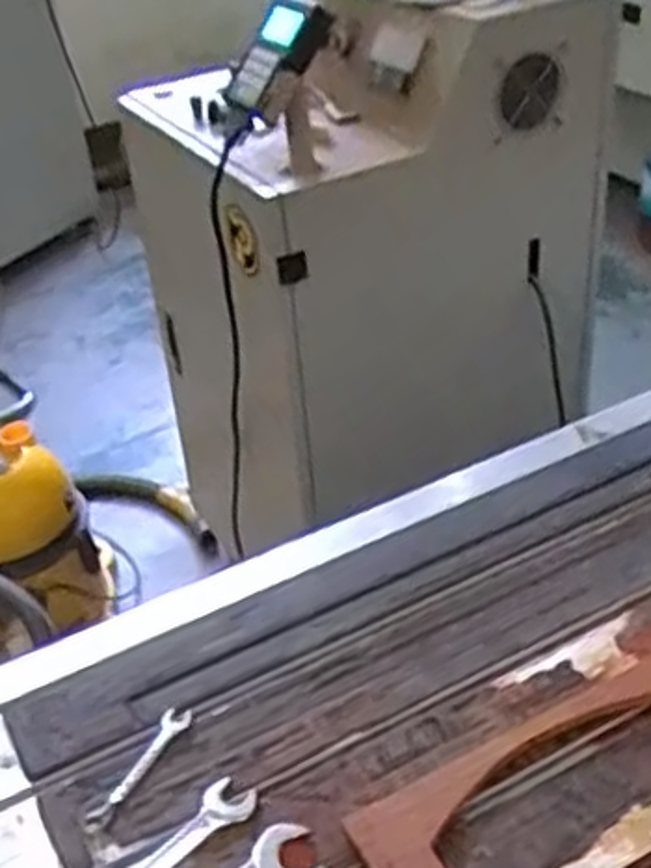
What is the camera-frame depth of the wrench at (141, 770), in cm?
85.7
